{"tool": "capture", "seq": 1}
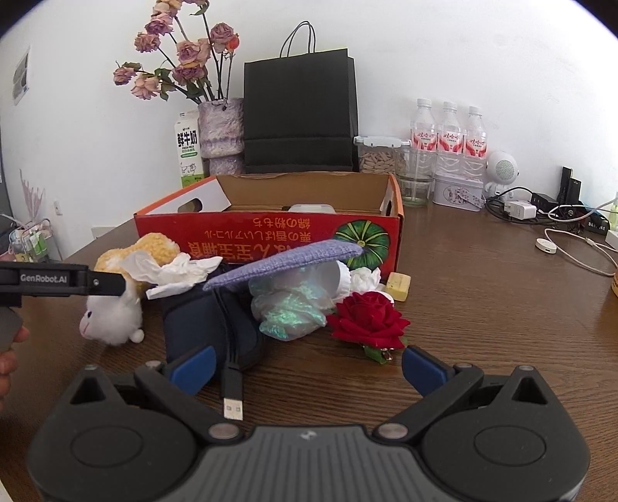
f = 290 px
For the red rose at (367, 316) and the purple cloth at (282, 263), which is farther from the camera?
the red rose
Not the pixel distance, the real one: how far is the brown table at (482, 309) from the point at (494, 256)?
140 mm
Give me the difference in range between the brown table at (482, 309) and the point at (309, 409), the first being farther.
74 mm
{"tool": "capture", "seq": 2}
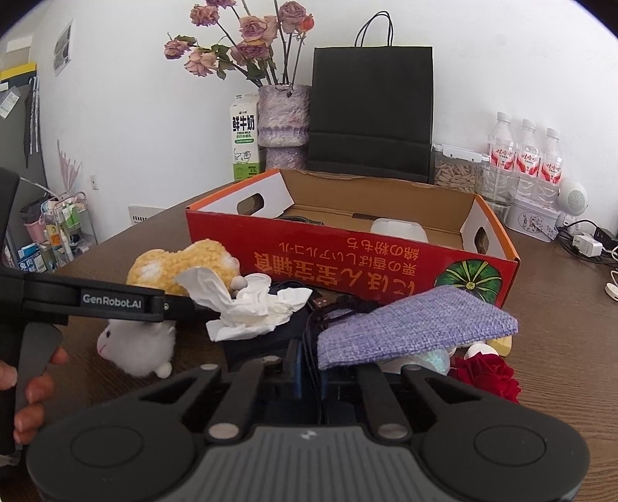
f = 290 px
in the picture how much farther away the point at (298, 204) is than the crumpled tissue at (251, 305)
311 mm
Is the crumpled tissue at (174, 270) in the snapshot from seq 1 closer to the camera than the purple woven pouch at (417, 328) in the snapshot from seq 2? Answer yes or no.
no
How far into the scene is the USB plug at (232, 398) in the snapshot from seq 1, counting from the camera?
155 mm
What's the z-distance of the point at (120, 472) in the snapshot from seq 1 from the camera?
36 mm
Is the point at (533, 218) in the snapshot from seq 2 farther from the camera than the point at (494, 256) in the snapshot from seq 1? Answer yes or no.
yes
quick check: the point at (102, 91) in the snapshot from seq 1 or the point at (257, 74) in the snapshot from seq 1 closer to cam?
the point at (257, 74) in the snapshot from seq 1
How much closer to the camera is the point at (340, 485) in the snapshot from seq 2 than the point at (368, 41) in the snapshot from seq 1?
460 mm
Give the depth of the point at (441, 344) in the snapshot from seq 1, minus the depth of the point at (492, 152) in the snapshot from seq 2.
-248 mm
